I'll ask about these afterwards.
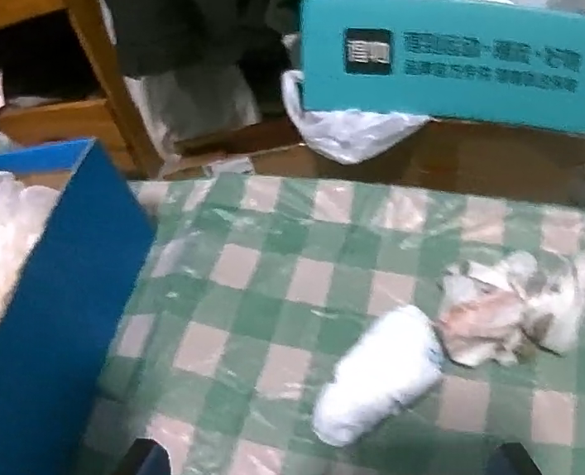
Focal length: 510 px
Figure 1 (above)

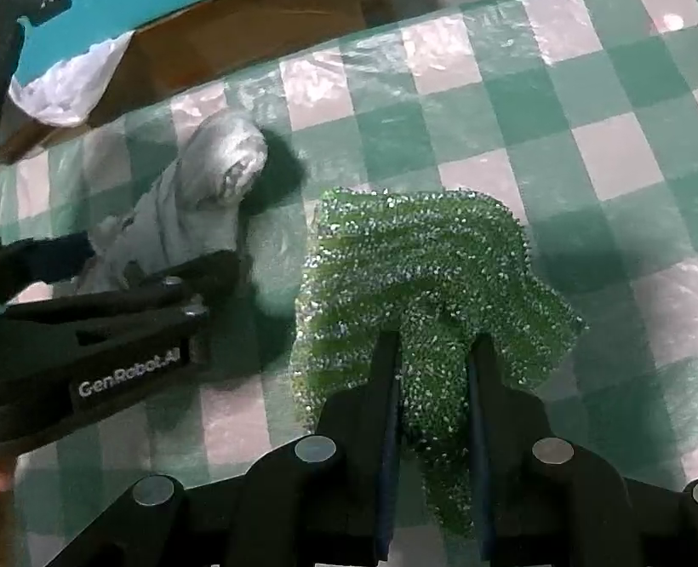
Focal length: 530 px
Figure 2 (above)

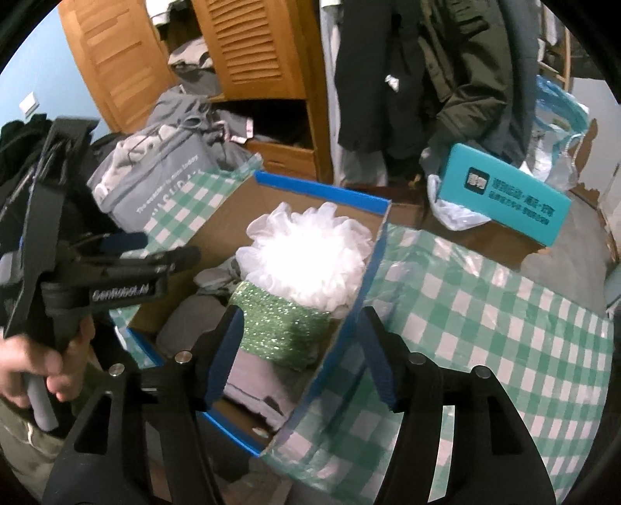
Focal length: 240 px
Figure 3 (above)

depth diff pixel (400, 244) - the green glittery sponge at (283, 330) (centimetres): 12.8
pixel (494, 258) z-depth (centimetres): 49.8
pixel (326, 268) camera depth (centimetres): 24.7
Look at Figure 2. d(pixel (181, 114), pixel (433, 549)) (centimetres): 22.4
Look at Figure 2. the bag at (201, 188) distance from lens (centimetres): 19.5
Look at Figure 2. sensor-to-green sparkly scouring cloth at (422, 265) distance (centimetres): 13.0
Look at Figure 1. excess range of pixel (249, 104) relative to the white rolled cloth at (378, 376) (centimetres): 64.6
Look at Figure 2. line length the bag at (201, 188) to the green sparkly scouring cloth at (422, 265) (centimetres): 10.4
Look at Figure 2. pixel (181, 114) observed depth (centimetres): 24.5
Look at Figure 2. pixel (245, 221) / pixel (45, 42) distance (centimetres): 33.4
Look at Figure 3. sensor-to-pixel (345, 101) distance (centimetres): 49.5
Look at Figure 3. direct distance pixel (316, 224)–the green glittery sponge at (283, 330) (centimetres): 11.9
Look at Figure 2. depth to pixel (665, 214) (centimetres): 17.8
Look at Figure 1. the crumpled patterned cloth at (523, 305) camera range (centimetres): 29.2
